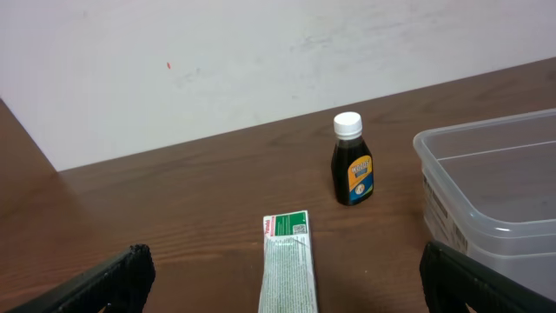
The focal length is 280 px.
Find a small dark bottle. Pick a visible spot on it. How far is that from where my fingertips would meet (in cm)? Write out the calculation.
Where the fingertips would meet: at (277, 257), depth ≈ 9.5 cm
Small dark bottle: at (352, 157), depth ≈ 31.6 cm
Ahead = object depth − fingertip depth = 31.6 − 9.5 = 22.1 cm
Right of the fingertips ≈ 8.2 cm
Down from the fingertips ≈ -3.3 cm
Total distance = √(ahead² + right² + down²) = √(22.1² + 8.2² + (-3.3)²) = 23.8 cm
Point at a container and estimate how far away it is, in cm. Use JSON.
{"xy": [489, 157], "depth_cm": 27.8}
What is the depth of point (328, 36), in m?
0.539
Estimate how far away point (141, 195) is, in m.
0.488
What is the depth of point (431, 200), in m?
0.260
